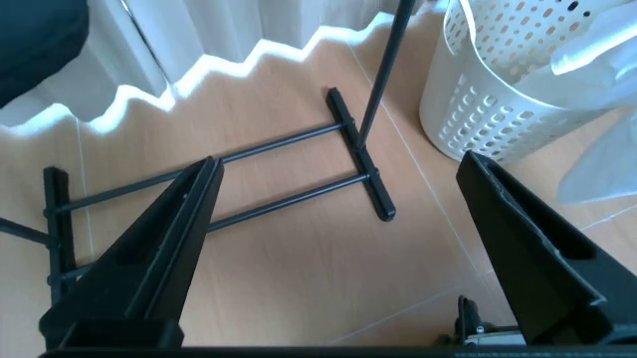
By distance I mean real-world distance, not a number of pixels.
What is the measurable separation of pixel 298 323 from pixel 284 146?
431 mm

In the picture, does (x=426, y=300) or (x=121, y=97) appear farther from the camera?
(x=121, y=97)

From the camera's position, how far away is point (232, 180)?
817 mm

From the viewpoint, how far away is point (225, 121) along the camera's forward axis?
2.890ft

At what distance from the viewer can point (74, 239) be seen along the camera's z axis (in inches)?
29.43

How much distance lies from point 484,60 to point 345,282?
0.721 metres

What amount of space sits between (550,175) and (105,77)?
117.0cm

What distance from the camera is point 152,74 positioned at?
803mm

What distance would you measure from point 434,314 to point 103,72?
96.3 centimetres

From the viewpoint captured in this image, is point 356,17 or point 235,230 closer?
point 235,230

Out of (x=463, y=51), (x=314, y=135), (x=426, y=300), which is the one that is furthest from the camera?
(x=314, y=135)

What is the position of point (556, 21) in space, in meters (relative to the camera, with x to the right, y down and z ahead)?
(0.576, -0.375, 0.762)

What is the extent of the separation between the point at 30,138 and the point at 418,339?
3.502ft

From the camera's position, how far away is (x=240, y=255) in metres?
0.747

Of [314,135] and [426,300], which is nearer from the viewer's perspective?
[426,300]

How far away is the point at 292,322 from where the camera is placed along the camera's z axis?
2.282 ft

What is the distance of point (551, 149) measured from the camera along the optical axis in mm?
877

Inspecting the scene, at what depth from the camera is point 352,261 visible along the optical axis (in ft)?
2.460

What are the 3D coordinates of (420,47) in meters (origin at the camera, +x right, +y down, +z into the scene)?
(0.333, -0.416, 1.017)

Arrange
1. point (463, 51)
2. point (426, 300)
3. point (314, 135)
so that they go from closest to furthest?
point (463, 51)
point (426, 300)
point (314, 135)

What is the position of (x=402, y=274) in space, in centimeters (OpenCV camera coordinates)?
(20.1, 21.9, 74.0)

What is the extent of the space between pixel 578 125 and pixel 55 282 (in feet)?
3.611

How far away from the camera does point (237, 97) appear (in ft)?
2.996
